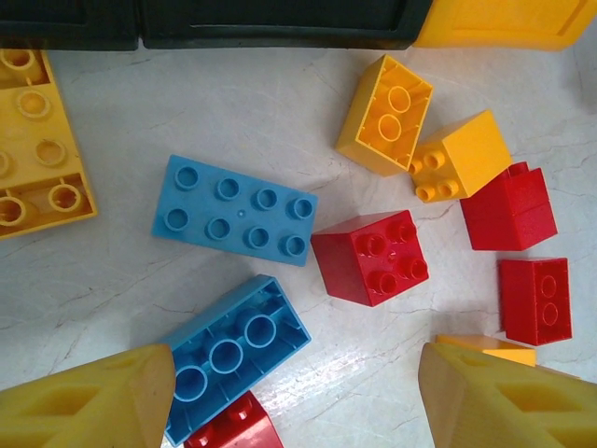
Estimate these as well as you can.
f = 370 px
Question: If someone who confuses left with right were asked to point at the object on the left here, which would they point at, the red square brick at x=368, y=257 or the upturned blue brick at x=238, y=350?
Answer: The red square brick

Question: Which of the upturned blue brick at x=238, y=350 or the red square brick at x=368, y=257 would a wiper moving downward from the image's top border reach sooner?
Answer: The red square brick

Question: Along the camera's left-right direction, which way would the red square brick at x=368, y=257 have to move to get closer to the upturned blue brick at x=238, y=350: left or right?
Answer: Left

